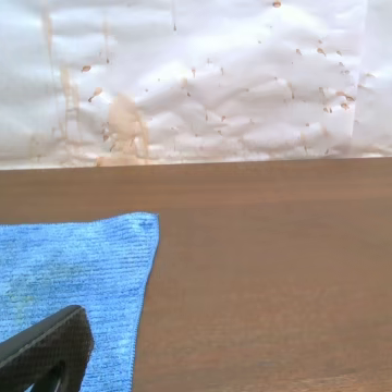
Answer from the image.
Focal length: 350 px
Please report the distance between the fingertips and the cloth at (19,277). Report lengths in cm. Return JSON.
=> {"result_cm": 35.2}
